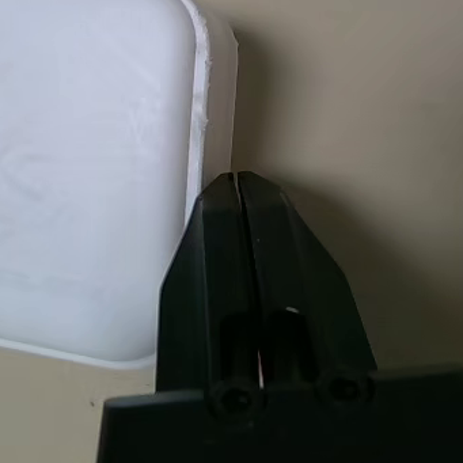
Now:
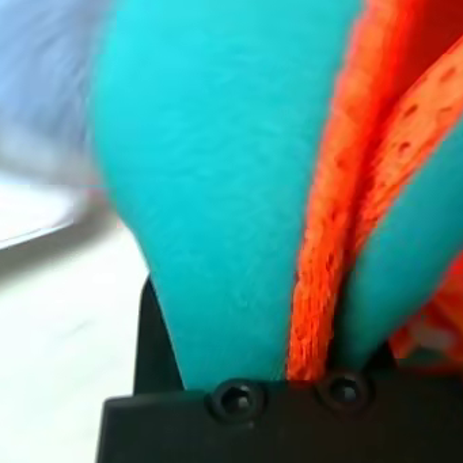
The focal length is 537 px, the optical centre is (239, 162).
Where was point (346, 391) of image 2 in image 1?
on the gripper
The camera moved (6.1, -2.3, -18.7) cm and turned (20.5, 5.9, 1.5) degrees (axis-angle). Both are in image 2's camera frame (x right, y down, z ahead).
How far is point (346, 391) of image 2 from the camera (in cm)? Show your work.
Same point in image 1: it moves with the camera, so can't triangulate
Depth by eye: about 7.1 cm
